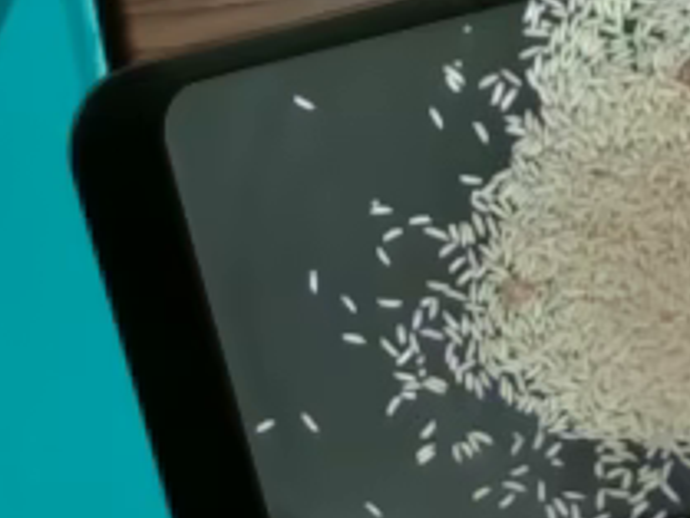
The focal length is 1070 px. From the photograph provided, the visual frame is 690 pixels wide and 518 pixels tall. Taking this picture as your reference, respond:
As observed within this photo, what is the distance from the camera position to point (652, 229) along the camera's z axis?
28.7 cm

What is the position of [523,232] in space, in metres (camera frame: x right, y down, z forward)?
(0.048, -0.008, 0.297)

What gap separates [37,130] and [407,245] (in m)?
0.119

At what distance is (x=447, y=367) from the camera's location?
0.314 metres

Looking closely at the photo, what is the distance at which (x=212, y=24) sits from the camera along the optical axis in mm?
304

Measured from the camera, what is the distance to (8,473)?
0.360m

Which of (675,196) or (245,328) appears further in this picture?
(245,328)

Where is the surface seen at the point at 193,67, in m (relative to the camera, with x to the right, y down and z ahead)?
(-0.042, -0.053, 0.290)

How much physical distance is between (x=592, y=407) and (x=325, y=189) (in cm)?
9.6

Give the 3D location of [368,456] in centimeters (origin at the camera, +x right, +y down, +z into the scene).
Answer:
(0.6, 5.9, 32.8)

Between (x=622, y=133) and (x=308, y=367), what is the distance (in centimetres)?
11.3

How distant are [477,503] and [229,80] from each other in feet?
0.470

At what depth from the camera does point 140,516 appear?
35.3cm

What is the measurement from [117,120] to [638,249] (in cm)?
14.4

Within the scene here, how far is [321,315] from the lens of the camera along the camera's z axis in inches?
12.54

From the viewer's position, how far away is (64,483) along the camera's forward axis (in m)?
0.356

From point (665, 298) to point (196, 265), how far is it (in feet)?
0.436

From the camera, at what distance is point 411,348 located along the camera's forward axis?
0.315 metres

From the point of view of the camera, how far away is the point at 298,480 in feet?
1.103

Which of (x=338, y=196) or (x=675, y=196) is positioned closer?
(x=675, y=196)
